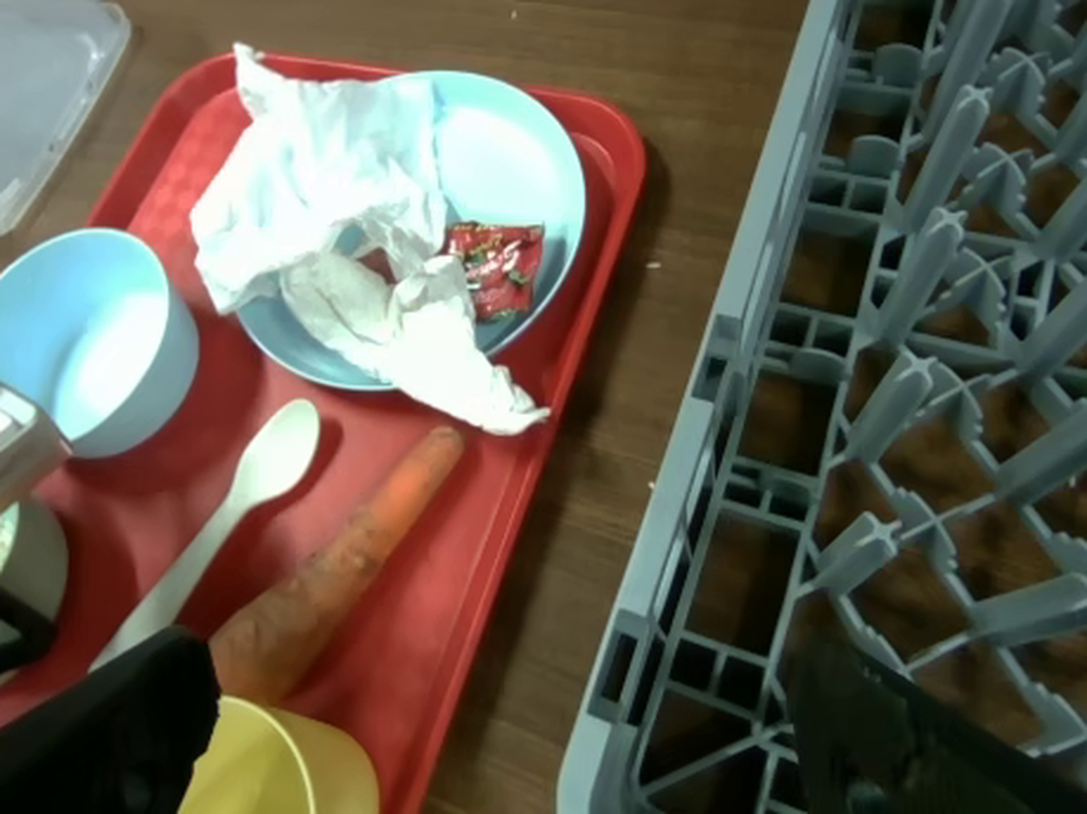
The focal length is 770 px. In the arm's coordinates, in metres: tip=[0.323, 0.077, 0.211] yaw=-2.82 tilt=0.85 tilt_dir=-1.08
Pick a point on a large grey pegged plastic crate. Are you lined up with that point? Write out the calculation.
Large grey pegged plastic crate: at (1012, 154)
Spot straight below the gripper: (584, 695)
Gap right in the image ≈ 0.176 m
Gap up in the image ≈ 0.205 m
Image right, in the arm's axes = (cos(yaw), sin(yaw)) = (cos(-2.82), sin(-2.82)) = (-0.949, -0.316)
Image up, in the arm's axes = (-sin(yaw), cos(yaw)) = (0.316, -0.949)
Move = gap right * image right + gap up * image up = 0.176 * (-0.949, -0.316) + 0.205 * (0.316, -0.949) = (-0.102, -0.250) m
Goal = tip + move = (0.323, 0.077) + (-0.102, -0.250) = (0.221, -0.173) m
Length of the move = sqrt((-0.102)^2 + (-0.250)^2) = 0.270 m
Lined up (within 0.02 m)? 0.270 >= 0.02, so no
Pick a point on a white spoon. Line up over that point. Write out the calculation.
White spoon: at (280, 450)
Spot straight below the gripper: (584, 695)
Gap right in the image ≈ -0.144 m
Gap up in the image ≈ 0.107 m
Image right, in the arm's axes = (cos(yaw), sin(yaw)) = (cos(-2.82), sin(-2.82)) = (-0.949, -0.316)
Image up, in the arm's axes = (-sin(yaw), cos(yaw)) = (0.316, -0.949)
Move = gap right * image right + gap up * image up = -0.144 * (-0.949, -0.316) + 0.107 * (0.316, -0.949) = (0.170, -0.056) m
Goal = tip + move = (0.323, 0.077) + (0.170, -0.056) = (0.493, 0.021) m
Length of the move = sqrt(0.170^2 + (-0.056)^2) = 0.179 m
Lined up already (within 0.02 m)? 0.179 >= 0.02, so no
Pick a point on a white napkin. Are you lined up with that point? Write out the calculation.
White napkin: at (327, 171)
Spot straight below the gripper: (584, 695)
Gap right in the image ≈ -0.124 m
Gap up in the image ≈ 0.242 m
Image right, in the arm's axes = (cos(yaw), sin(yaw)) = (cos(-2.82), sin(-2.82)) = (-0.949, -0.316)
Image up, in the arm's axes = (-sin(yaw), cos(yaw)) = (0.316, -0.949)
Move = gap right * image right + gap up * image up = -0.124 * (-0.949, -0.316) + 0.242 * (0.316, -0.949) = (0.194, -0.190) m
Goal = tip + move = (0.323, 0.077) + (0.194, -0.190) = (0.517, -0.113) m
Length of the move = sqrt(0.194^2 + (-0.190)^2) = 0.272 m
Lined up (within 0.02 m)? 0.272 >= 0.02, so no
